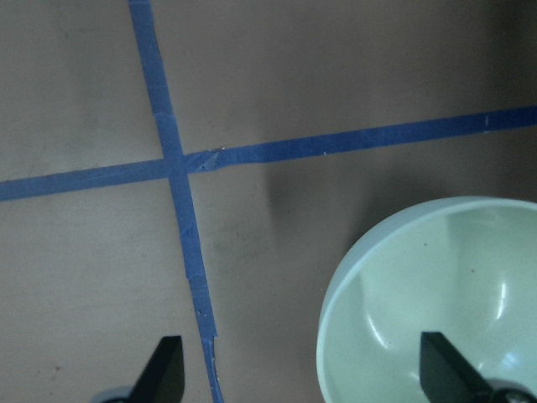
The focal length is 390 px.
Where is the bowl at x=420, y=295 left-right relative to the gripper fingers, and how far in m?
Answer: 0.071 meters right.
